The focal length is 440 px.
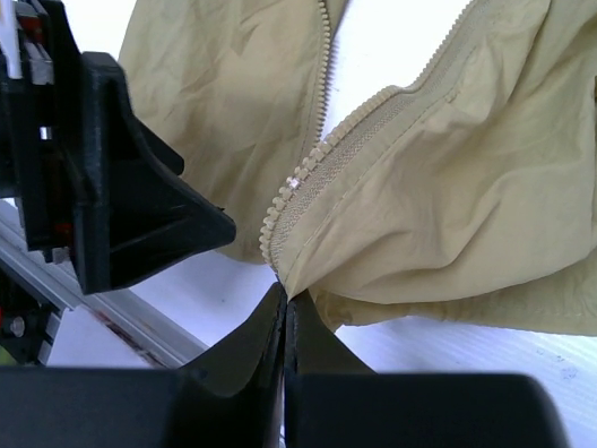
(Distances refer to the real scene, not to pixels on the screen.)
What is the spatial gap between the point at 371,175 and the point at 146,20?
0.913ft

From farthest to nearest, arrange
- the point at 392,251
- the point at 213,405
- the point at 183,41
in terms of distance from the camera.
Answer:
the point at 183,41 > the point at 392,251 > the point at 213,405

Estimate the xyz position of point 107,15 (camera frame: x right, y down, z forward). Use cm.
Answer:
(-16.5, -18.0, 39.2)

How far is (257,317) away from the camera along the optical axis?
0.361 feet

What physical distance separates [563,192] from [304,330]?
0.476ft

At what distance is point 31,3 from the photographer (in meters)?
0.18

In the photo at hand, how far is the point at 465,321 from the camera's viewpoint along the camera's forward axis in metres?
0.22

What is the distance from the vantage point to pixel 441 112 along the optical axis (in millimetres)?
174

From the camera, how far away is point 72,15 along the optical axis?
0.42 meters

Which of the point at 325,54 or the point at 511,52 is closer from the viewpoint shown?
the point at 511,52

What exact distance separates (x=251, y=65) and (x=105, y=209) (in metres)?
0.17

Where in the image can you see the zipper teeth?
(316, 154)

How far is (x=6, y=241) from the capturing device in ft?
1.52

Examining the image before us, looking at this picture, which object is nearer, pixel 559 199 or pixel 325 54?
pixel 559 199

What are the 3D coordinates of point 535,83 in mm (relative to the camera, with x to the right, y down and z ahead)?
(107, -63, 198)

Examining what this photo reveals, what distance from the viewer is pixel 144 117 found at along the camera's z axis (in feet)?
1.13

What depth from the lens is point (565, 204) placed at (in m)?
0.18

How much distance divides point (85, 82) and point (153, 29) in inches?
8.39
